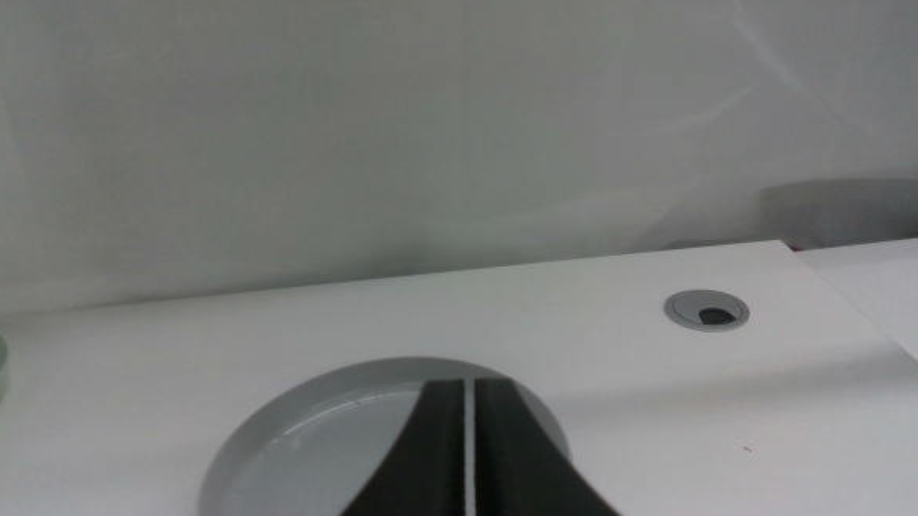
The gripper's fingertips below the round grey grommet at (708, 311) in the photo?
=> yes
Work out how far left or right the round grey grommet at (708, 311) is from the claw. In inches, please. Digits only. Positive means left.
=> -7.2
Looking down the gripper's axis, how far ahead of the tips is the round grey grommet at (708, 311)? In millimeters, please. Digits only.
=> 368
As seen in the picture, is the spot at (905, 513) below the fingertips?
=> yes
